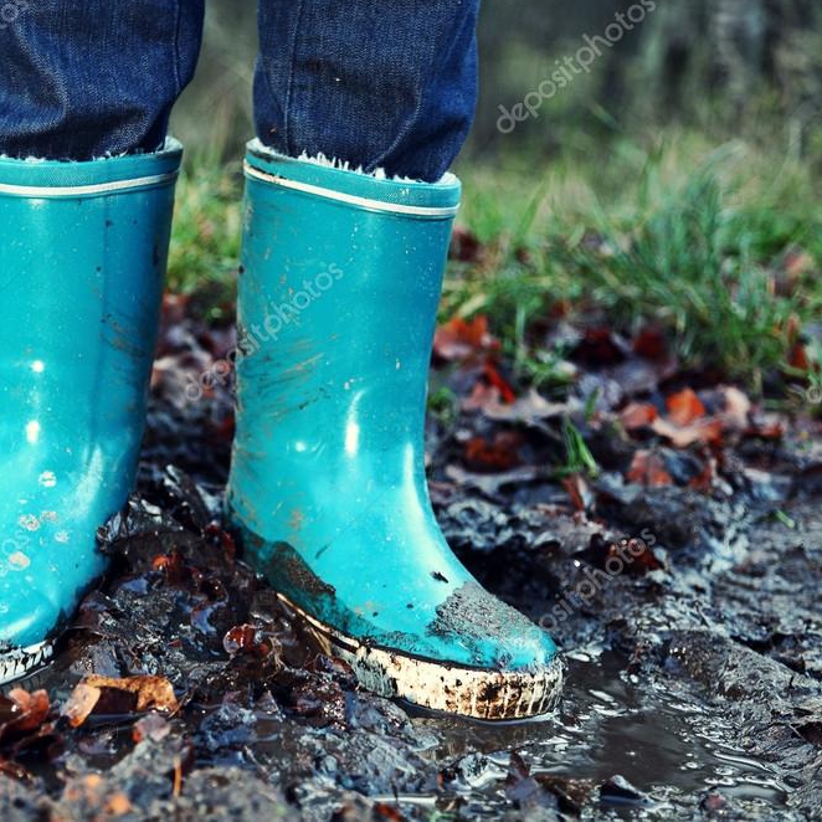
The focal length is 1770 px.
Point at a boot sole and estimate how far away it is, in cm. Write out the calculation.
Position in the image: (442, 677)
Edges: (277, 594), (556, 705)
Apparent size = √((556 - 277)² + (705 - 594)²) = 300 px
Real size ≈ 12.1 cm
Depth = focal length · real size / apparent size = 1770 · 12.1 / 300 = 71.4 cm
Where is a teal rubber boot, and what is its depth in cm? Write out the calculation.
Position in the image: (359, 442)
Edges: (288, 158), (426, 707)
Apparent size = √((426 - 288)² + (707 - 158)²) = 566 px
Real size ≈ 24.0 cm
Depth = focal length · real size / apparent size = 1770 · 24.0 / 566 = 75.1 cm
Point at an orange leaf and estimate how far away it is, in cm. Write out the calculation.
Position in the image: (130, 686)
Edges: (68, 699), (174, 691)
Apparent size = √((174 - 68)² + (699 - 691)²) = 106 px
Real size ≈ 4.1 cm
Depth = focal length · real size / apparent size = 1770 · 4.1 / 106 = 68.5 cm
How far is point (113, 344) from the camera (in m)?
0.76
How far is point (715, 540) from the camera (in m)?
0.92
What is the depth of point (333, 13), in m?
0.71
